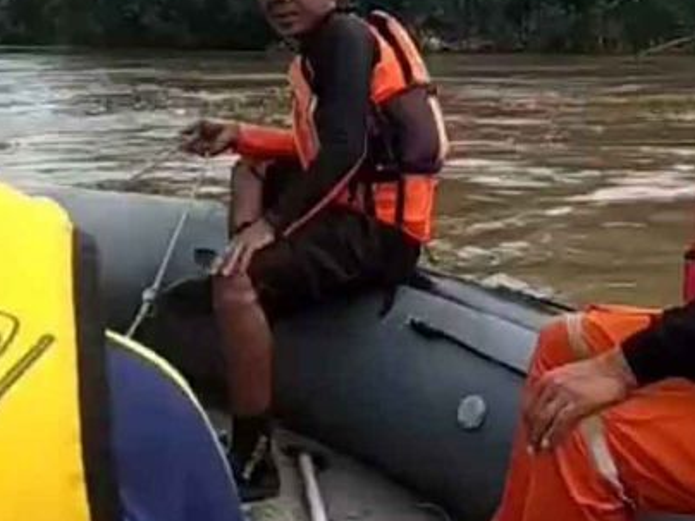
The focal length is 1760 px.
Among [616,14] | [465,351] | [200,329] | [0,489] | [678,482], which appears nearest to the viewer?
[0,489]

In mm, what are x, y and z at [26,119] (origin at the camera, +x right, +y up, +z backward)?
(-2804, 1233, -15424)

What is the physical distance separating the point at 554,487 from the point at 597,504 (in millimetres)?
66

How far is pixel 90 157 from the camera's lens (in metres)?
11.6

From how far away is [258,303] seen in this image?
12.7 feet

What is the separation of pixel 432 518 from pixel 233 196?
1.08 metres

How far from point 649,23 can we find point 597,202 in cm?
1970

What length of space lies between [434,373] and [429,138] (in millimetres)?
590

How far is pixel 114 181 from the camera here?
10059 millimetres

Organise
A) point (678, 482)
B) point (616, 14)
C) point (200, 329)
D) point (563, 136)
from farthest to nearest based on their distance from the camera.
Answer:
point (616, 14)
point (563, 136)
point (200, 329)
point (678, 482)

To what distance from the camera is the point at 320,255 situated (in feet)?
12.6

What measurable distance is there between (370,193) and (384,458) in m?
0.59

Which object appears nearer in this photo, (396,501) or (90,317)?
(90,317)

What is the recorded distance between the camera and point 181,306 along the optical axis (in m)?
4.17

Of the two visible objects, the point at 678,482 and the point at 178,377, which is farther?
the point at 678,482

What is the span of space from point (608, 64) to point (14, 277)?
79.7ft

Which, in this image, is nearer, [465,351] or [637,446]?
[637,446]

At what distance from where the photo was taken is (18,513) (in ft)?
3.16

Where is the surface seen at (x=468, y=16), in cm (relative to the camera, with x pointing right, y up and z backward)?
(189, 381, -2744)

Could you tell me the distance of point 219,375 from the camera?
437 centimetres

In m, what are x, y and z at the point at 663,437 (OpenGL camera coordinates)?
(0.41, -0.23, -2.29)

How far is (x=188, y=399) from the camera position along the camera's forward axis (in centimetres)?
105

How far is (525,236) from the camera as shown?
25.3 ft
